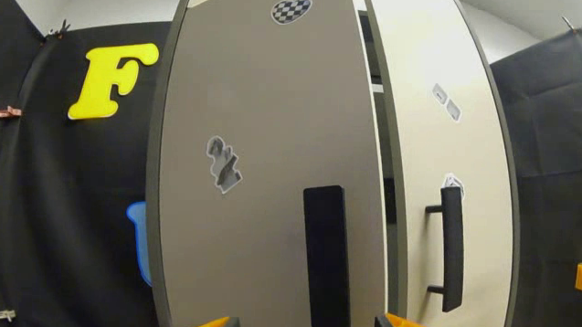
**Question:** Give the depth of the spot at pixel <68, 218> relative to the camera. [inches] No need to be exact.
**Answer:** 26 inches

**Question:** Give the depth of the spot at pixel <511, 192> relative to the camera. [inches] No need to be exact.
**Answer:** 13 inches

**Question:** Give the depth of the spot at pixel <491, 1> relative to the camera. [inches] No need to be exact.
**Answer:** 50 inches

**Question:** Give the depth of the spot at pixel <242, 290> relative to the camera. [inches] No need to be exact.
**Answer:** 10 inches

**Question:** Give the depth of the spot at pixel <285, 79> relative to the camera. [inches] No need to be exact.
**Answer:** 11 inches

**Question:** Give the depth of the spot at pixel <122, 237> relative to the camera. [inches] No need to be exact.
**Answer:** 29 inches

